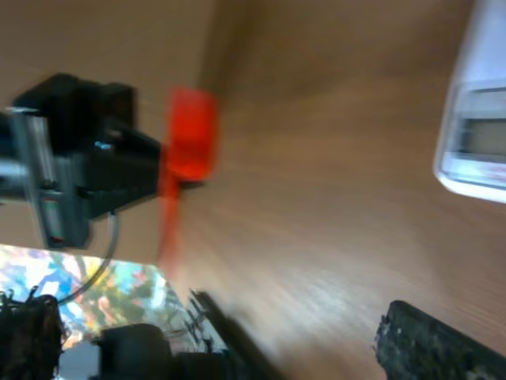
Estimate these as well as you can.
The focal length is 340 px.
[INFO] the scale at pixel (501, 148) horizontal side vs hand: right
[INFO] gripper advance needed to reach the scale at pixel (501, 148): 4 inches
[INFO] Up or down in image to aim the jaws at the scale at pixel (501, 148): up
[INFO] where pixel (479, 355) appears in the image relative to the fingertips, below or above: below
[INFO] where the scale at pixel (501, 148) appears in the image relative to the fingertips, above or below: above
